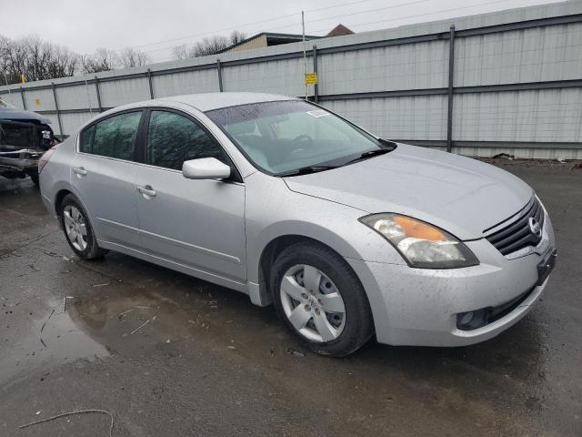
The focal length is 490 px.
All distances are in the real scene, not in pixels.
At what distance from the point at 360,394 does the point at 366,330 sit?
1.13 feet

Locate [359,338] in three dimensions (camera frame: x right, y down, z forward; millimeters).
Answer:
(395, 687, 2787)

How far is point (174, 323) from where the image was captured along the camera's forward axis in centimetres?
360

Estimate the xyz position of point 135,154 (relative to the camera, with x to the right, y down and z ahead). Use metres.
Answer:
(-1.29, -0.53, 4.04)

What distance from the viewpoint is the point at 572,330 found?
316 centimetres

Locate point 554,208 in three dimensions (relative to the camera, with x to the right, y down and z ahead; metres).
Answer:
(3.21, -0.12, 5.91)

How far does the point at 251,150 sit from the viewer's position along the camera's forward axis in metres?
3.38

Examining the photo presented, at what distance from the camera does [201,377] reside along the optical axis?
2910 mm

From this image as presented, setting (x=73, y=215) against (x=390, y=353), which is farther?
(x=73, y=215)

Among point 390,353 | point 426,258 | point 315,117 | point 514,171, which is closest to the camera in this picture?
point 426,258

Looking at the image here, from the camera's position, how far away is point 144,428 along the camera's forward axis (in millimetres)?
2498

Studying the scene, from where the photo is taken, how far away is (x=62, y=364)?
124 inches

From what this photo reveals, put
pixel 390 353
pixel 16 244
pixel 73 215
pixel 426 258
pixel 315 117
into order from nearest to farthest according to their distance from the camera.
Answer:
pixel 426 258 < pixel 390 353 < pixel 315 117 < pixel 73 215 < pixel 16 244

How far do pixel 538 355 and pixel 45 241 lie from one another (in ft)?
17.7

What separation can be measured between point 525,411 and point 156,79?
555 inches

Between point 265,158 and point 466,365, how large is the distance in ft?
6.01

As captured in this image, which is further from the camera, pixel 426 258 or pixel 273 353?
pixel 273 353

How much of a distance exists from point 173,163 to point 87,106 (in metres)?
15.4

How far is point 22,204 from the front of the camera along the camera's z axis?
8.28 metres

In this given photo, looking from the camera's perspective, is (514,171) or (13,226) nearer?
(13,226)

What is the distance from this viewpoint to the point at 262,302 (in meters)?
3.29

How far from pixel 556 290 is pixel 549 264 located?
3.31 ft

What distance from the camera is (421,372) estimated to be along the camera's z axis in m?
2.83
